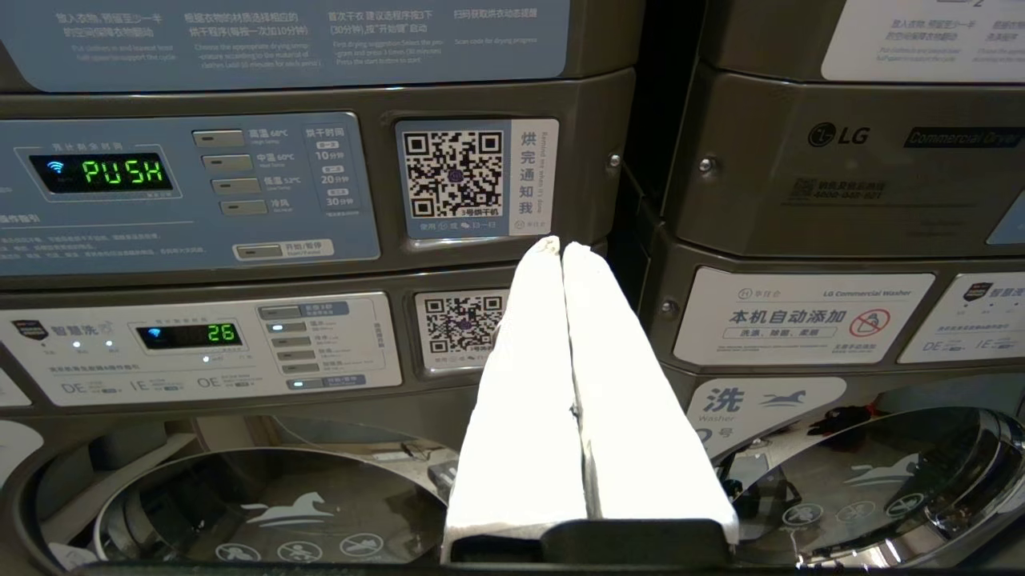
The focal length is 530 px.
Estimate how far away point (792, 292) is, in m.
0.423
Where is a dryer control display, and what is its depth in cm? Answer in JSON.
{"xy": [172, 353], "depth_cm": 40.9}
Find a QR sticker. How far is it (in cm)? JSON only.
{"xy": [453, 158], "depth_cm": 33.1}
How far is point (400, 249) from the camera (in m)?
0.365
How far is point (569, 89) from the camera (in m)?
0.313
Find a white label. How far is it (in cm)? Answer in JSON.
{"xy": [763, 318], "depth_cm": 44.2}
